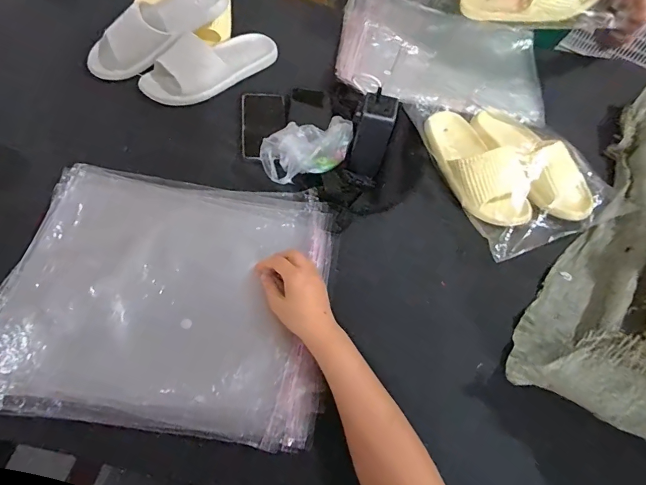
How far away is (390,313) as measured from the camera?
1.808 ft

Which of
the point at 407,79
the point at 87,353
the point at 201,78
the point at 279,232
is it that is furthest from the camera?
the point at 407,79

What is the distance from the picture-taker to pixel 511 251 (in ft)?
1.88

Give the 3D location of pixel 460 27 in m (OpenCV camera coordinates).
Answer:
(0.281, -0.438, 0.818)

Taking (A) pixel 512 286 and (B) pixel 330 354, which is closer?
(B) pixel 330 354

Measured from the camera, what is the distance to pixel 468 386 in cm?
50.1

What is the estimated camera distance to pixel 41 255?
50.2 cm

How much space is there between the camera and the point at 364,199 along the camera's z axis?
612 millimetres

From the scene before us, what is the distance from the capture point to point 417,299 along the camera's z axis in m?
0.56

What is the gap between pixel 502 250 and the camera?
1.861 ft

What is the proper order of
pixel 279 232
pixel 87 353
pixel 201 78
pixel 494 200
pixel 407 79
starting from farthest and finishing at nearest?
pixel 407 79, pixel 201 78, pixel 494 200, pixel 279 232, pixel 87 353

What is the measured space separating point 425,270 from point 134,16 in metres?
0.69

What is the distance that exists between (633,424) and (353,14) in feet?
2.85

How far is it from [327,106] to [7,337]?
1.938 feet

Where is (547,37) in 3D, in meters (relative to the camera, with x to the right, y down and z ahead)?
(0.557, -0.511, 1.006)

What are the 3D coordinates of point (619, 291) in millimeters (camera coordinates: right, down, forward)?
(411, 67, 565)

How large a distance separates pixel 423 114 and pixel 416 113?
1.3 cm

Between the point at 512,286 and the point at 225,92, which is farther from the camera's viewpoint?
the point at 225,92

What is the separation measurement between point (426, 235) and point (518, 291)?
0.490 feet

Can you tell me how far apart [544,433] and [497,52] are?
722mm

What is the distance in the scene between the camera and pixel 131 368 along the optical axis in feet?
1.47

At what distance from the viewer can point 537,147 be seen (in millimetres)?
669

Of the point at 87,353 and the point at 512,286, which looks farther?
the point at 512,286
